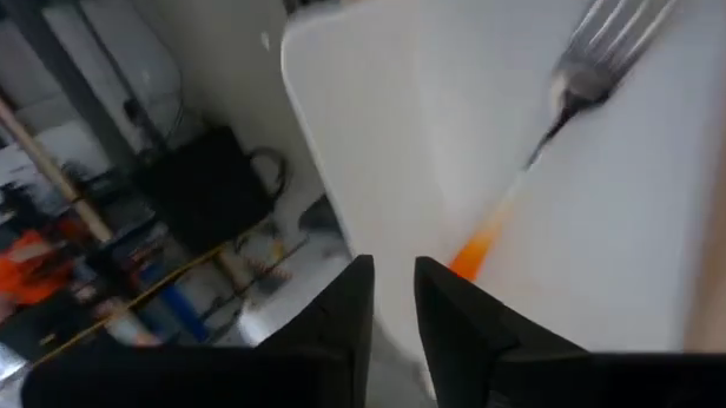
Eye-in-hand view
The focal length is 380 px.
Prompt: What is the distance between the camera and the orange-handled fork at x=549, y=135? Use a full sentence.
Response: In camera coordinates, the orange-handled fork at x=549, y=135 has a depth of 181 mm.

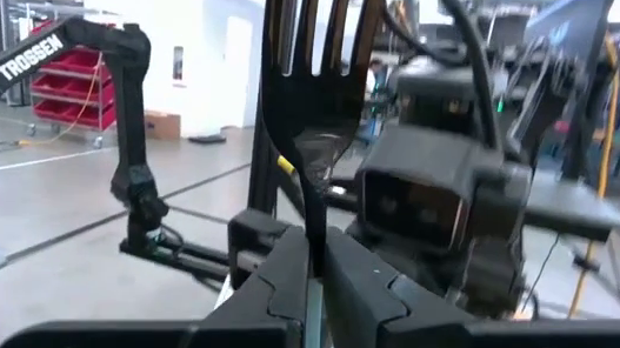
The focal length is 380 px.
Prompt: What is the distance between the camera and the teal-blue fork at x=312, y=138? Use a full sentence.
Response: In camera coordinates, the teal-blue fork at x=312, y=138 has a depth of 110 mm.

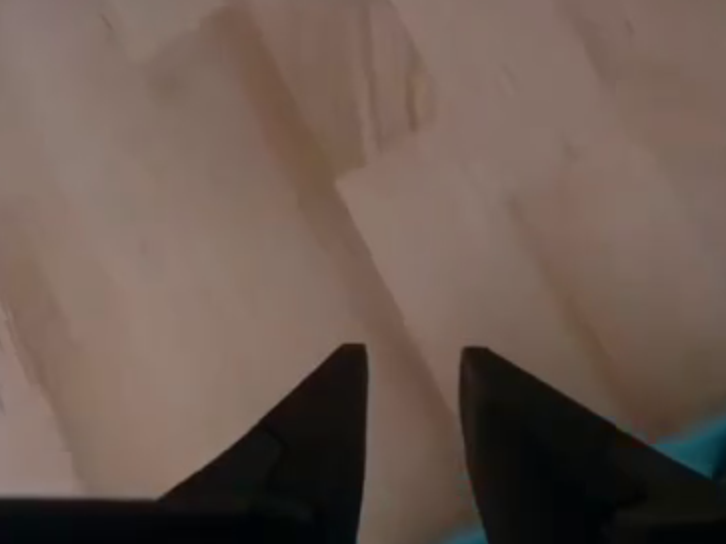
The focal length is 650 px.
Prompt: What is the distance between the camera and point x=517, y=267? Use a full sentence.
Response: In camera coordinates, point x=517, y=267 has a depth of 208 mm.

